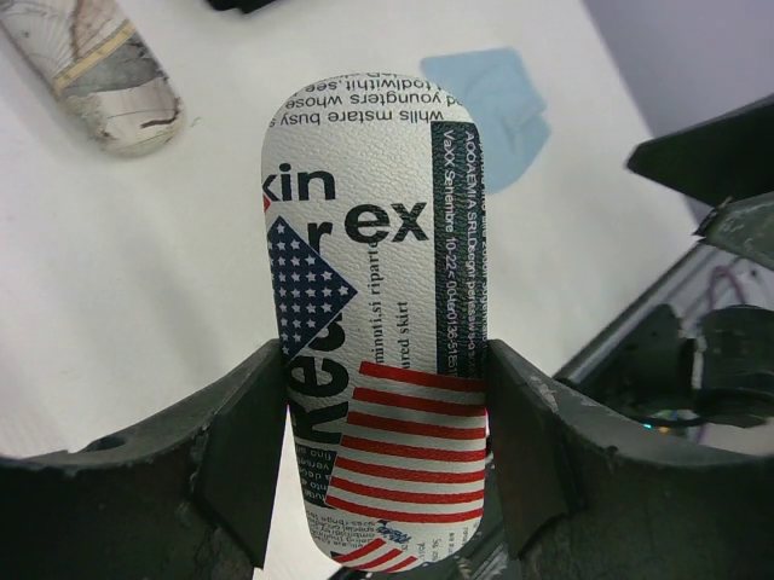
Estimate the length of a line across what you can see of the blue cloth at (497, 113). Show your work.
True size ≈ 12.8 cm
Edges: (465, 53), (527, 168)
Size in the image = √((527 − 465)² + (168 − 53)²) = 131 px
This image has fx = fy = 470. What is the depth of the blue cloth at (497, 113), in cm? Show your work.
Distance = focal length × true size ÷ size in the image = 470 × 12.8 ÷ 131 = 45.9 cm
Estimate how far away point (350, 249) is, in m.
0.122
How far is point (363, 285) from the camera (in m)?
0.124
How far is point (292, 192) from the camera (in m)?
0.121
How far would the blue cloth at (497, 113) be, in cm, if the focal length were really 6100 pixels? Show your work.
Distance = focal length × true size ÷ size in the image = 6100 × 12.8 ÷ 131 = 596.0 cm
